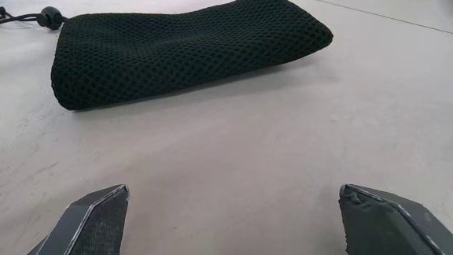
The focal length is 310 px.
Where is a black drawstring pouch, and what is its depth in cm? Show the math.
Pixel: (115, 58)
Opposite edges: (55, 57), (328, 44)
Span in the image = sqrt((328 - 55)^2 + (57 - 44)^2) = 273 px
True span: about 15.1 cm
Depth = focal length * true span / span in the image = 310 * 15.1 / 273 = 17.1 cm
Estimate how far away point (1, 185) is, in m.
0.124
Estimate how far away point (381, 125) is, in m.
0.142
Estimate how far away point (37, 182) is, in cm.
12.4
